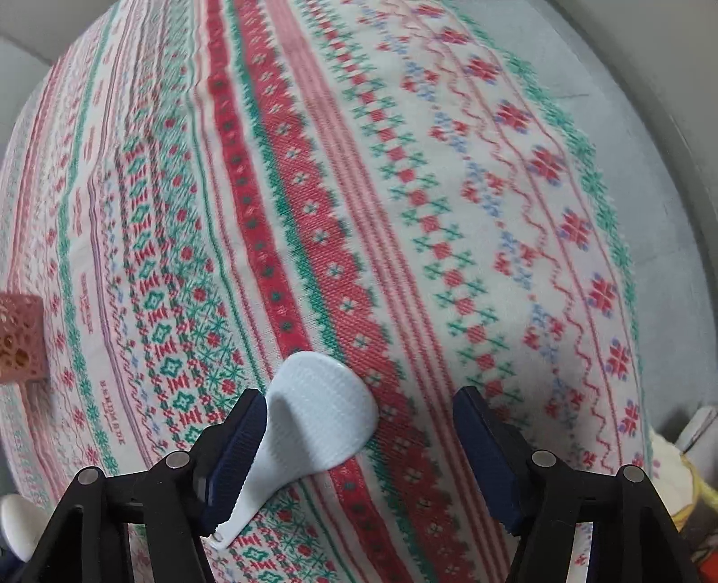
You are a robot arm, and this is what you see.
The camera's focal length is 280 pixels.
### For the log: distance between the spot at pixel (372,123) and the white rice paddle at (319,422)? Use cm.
My estimate is 12.8 cm.

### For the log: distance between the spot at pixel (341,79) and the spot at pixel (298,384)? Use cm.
My estimate is 14.0 cm.

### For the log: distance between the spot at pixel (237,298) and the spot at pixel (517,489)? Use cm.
My estimate is 12.6 cm.

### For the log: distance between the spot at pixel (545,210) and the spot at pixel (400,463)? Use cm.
My estimate is 11.8 cm.

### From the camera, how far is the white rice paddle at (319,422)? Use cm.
The camera is 12.3 cm from the white rice paddle at (319,422).

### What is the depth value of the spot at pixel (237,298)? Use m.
0.134 m, roughly.

